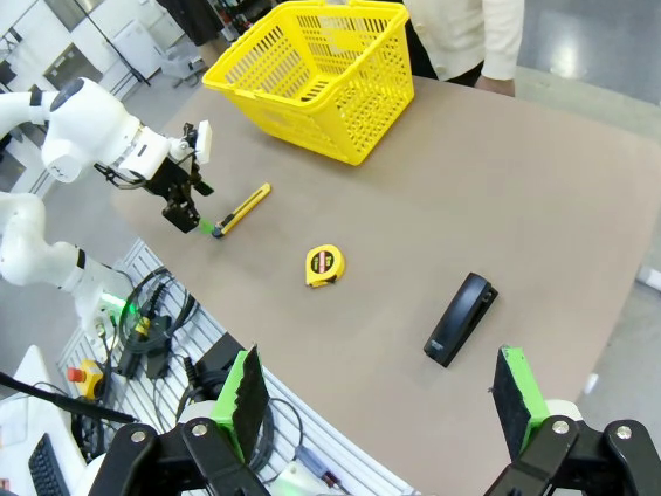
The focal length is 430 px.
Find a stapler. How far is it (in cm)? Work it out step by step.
Location: (460, 318)
Endpoints: (433, 360), (486, 280)
Size in pixels = sqrt((486 - 433)^2 + (360 - 280)^2) = 96 px
Actual size ≈ 11.4 cm
Distance = focal length * actual size / size in pixels = 430 * 11.4 / 96 = 51.1 cm
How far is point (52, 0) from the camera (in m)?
2.789
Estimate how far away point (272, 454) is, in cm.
66.3
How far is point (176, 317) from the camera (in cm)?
90.3
